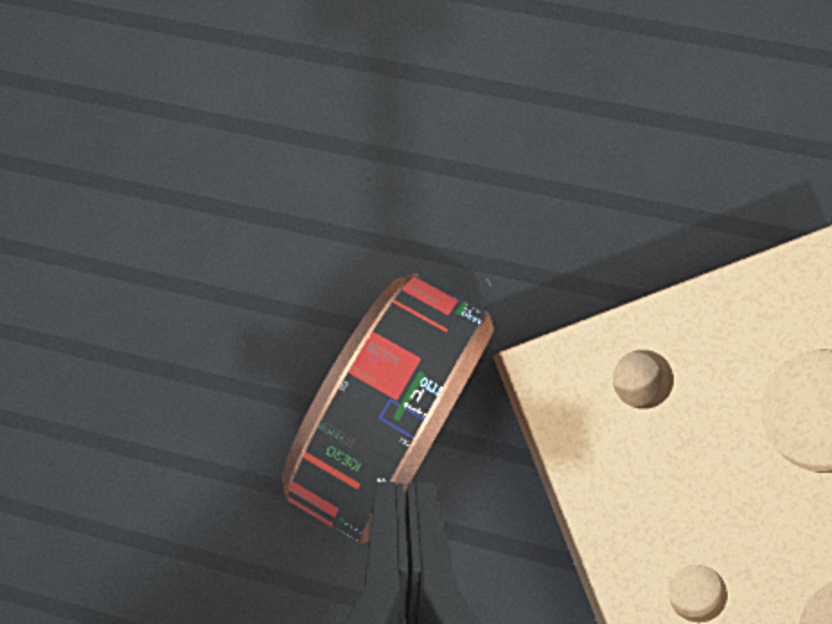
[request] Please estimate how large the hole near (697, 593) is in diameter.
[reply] roughly 18 mm
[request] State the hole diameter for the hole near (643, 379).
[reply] roughly 19 mm
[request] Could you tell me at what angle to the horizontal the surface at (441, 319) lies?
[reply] roughly 50°
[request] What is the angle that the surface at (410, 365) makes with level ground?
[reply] roughly 21°
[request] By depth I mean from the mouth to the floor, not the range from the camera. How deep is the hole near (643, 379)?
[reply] roughly 15 mm
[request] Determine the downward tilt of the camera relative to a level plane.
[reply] roughly 84°
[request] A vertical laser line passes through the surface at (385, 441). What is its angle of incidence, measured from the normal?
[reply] roughly 9°
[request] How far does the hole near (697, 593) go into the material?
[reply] roughly 6 mm
